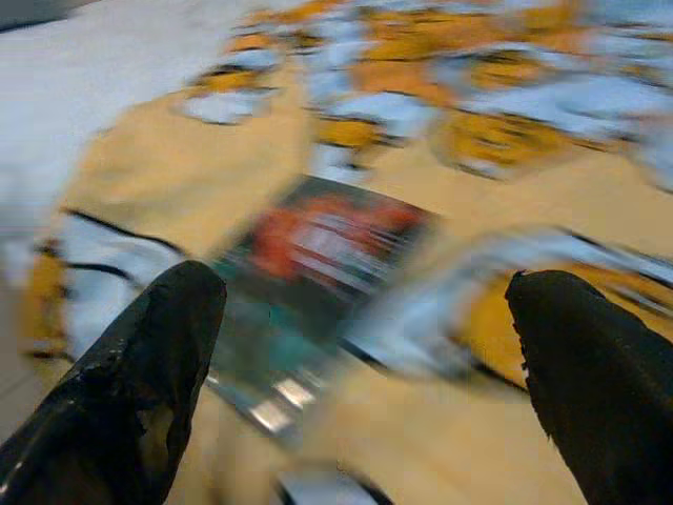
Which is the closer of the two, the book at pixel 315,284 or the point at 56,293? the book at pixel 315,284
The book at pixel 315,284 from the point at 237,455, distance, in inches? approx. 4.8 in
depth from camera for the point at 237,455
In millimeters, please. approx. 262 mm
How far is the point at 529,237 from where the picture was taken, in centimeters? approx. 32.1 cm
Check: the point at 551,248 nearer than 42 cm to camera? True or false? true
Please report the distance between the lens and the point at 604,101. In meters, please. approx. 0.466 m
